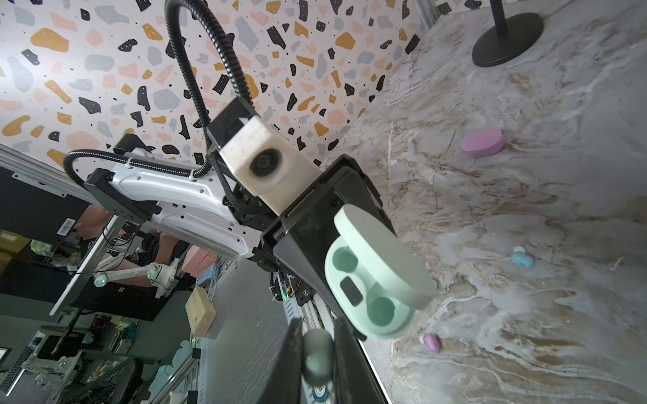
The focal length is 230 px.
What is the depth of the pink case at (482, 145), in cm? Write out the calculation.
True size ≈ 4.5 cm
Edges: (479, 130), (485, 156)
Size in pixels = √((485 − 479)² + (156 − 130)²) = 27 px
Depth = focal length × true size ÷ size in pixels = 230 × 4.5 ÷ 27 = 38.3 cm
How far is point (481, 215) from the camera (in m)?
0.355
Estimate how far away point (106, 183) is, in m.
0.327
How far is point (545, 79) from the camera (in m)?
0.384
